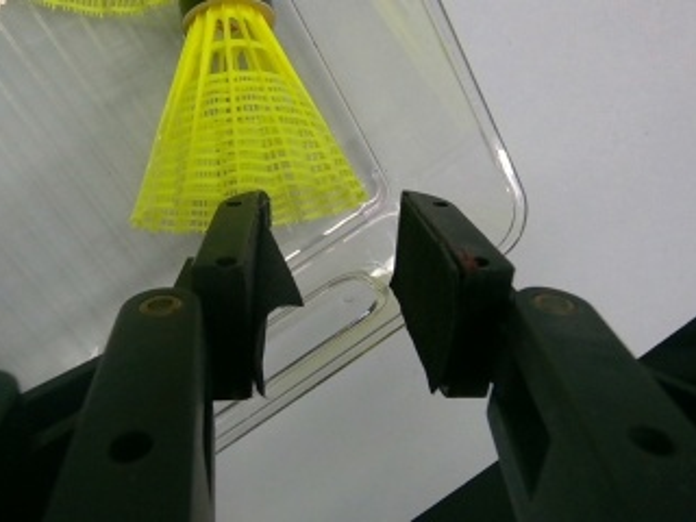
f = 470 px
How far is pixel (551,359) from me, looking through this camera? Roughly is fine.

Roughly 7 centimeters.

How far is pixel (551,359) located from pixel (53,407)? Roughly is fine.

Around 7 centimeters, point to point.

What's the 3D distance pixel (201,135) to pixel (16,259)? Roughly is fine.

9 centimeters

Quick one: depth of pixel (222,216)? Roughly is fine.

About 9 centimeters from the camera.

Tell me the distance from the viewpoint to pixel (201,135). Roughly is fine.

Roughly 11 centimeters from the viewpoint.

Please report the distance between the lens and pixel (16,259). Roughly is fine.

15 centimeters or so.

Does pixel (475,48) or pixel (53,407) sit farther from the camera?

The more distant is pixel (475,48).

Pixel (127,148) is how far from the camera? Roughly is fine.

About 15 centimeters from the camera.

